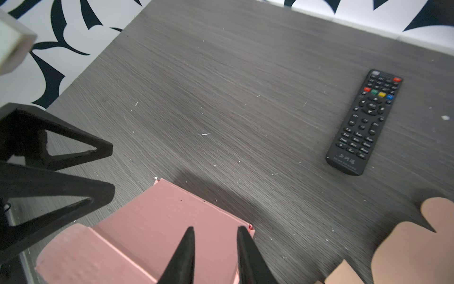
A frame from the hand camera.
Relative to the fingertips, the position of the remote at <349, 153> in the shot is higher.
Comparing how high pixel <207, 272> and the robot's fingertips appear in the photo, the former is lower.
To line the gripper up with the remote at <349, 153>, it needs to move 7 inches to the right.
